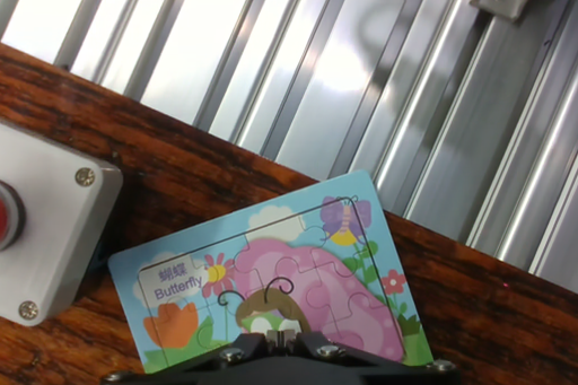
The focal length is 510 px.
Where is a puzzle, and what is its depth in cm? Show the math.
Location: (285, 265)
Opposite edges: (139, 351), (400, 264)
Size in pixels = √((400 - 139)² + (351 - 264)²) = 275 px
Physical size ≈ 14.7 cm
Distance from the camera = focal length · physical size / size in pixels = 510 · 14.7 / 275 = 27.3 cm
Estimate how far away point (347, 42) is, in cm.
28.4
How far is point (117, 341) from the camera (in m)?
0.275
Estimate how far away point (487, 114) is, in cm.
28.7
